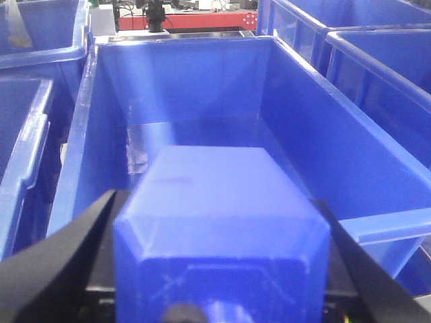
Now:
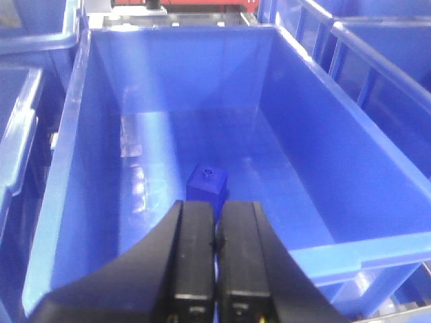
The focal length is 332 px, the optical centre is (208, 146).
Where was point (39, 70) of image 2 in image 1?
[50, 80]
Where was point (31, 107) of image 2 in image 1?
[44, 112]
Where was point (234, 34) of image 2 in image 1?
[233, 46]
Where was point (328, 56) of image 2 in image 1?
[324, 64]
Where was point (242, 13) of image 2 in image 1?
[240, 31]
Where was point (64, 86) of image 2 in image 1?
[73, 96]
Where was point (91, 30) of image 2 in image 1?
[98, 45]
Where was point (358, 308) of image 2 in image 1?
hidden
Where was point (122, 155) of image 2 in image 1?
[129, 162]
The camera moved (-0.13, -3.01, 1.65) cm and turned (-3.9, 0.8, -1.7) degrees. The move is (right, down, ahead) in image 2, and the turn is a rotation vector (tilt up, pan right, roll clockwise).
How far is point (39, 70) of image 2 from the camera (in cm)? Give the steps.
Match in image 1: (50, 80)
Lens distortion: small
With the camera's turn undone = (50, 80) rotated by (3.9, -0.8, 1.7) degrees = (44, 51)
Parallax in y = 51 - 70 = -19 px
Pixels from centre = 51 - 146 = -95 px
Depth = (focal length * move down - pixels from centre * move ahead) / parallax = (332 * (-3.01) - (-95) * 1.65) / (-19) = (-999.32 - (-156.75)) / (-19) = -842.57 / (-19) = 44.3 cm
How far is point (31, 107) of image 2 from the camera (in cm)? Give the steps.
Match in image 1: (44, 112)
Lens distortion: small
With the camera's turn undone = (44, 112) rotated by (3.9, -0.8, 1.7) degrees = (38, 84)
Parallax in y = 84 - 107 = -23 px
Pixels from centre = 84 - 146 = -62 px
Depth = (focal length * move down - pixels from centre * move ahead) / parallax = (332 * (-3.01) - (-62) * 1.65) / (-23) = (-999.32 - (-102.3)) / (-23) = -897.02 / (-23) = 39.0 cm
